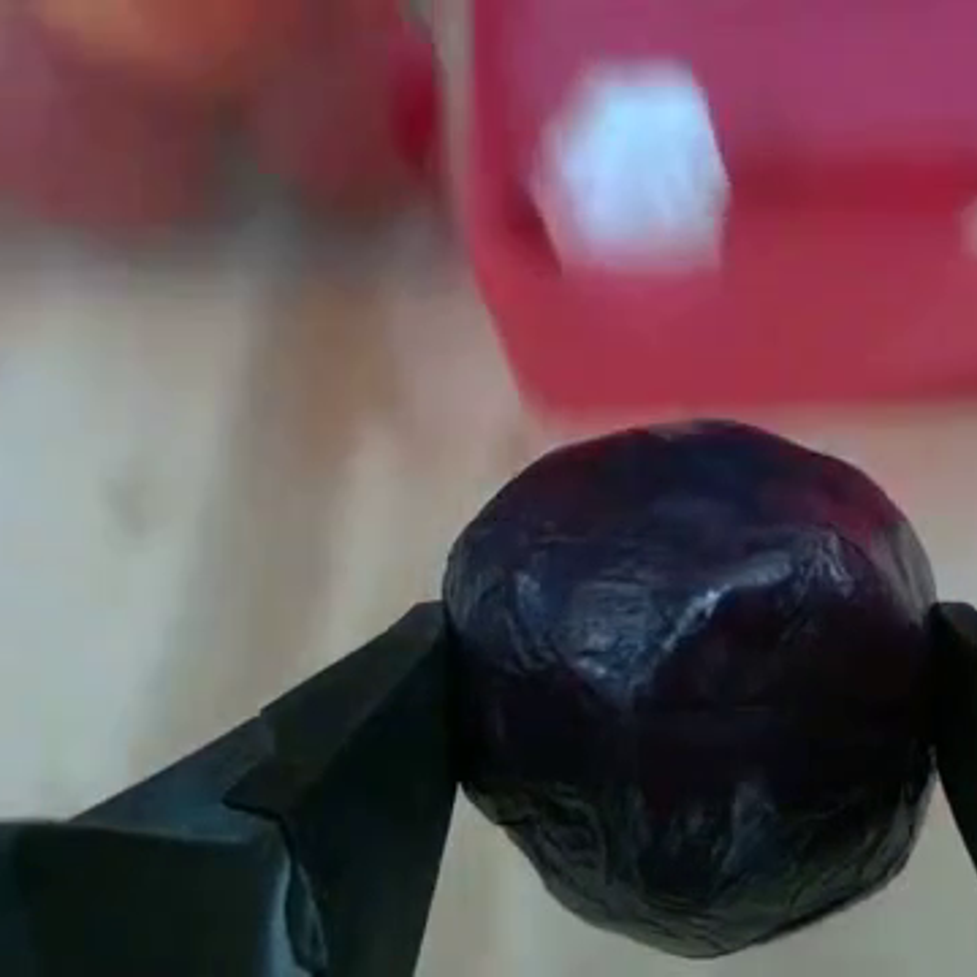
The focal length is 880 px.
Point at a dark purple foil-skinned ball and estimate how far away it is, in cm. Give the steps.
Pixel: (693, 592)
Edge pixels: (460, 714), (936, 667)
Apparent span = √((936 - 460)² + (714 - 667)²) = 478 px
True span ≈ 5.2 cm
Depth = focal length × true span / apparent span = 880 × 5.2 / 478 = 9.6 cm
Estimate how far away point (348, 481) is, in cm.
22.7
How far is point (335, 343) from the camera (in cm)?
25.1
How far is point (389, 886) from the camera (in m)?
0.078
